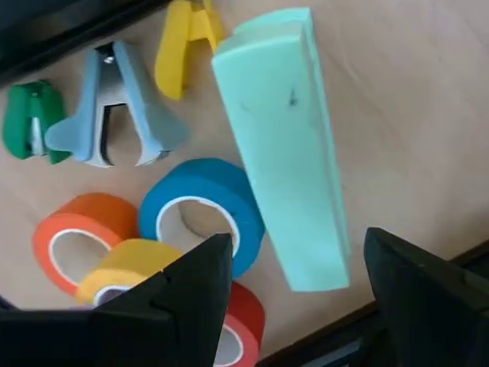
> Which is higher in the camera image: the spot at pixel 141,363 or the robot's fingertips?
The robot's fingertips are higher in the camera image.
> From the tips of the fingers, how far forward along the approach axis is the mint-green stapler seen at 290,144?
8 millimetres more.
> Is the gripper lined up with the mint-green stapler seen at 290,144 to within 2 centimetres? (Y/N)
N
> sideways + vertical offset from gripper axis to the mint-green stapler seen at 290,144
It's 3 millimetres to the left and 31 millimetres up.
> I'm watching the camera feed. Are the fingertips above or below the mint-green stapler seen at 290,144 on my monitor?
In the picture, the fingertips are below the mint-green stapler seen at 290,144.
